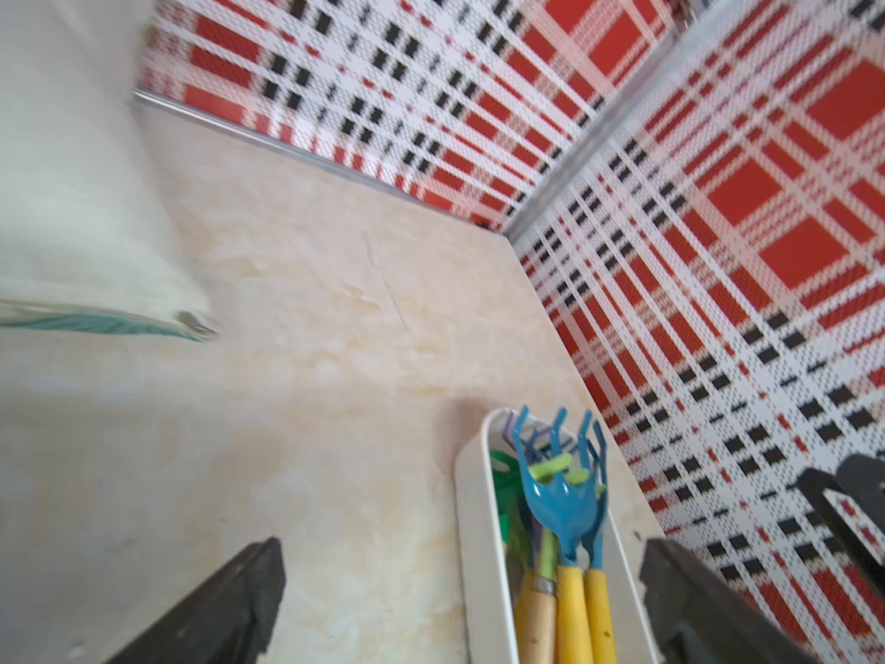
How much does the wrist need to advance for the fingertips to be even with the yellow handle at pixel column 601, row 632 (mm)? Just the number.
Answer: 109
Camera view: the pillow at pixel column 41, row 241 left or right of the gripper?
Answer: left
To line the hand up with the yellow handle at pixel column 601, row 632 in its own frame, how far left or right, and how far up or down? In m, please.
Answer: right 0.109, down 0.233
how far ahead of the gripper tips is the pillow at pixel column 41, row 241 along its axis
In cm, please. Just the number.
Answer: 11.0
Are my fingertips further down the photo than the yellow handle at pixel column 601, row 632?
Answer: no
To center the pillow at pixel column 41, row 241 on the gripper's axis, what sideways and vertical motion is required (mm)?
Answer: left 185, up 48
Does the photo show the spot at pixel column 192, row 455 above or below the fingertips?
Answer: above
